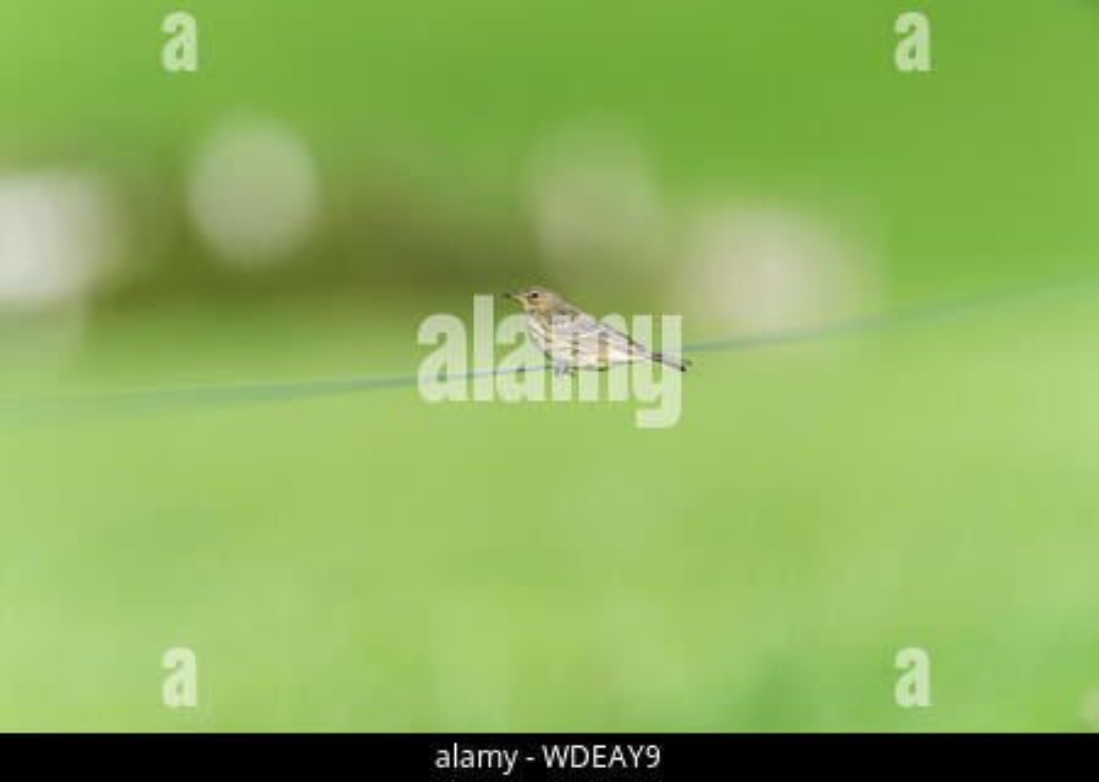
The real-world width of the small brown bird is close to 4.6 cm.
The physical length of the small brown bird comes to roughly 14.0 cm.
